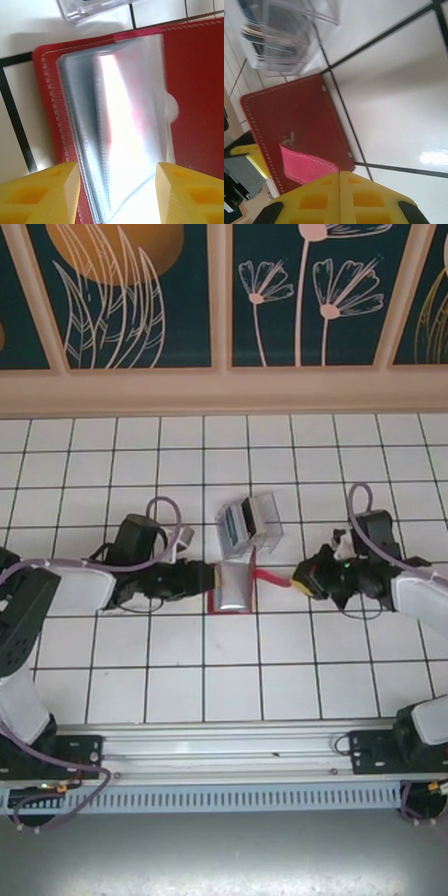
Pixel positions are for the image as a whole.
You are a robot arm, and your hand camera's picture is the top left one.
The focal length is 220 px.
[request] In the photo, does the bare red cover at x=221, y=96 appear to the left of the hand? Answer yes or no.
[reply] no
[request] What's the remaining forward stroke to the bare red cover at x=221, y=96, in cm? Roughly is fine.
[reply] 5 cm
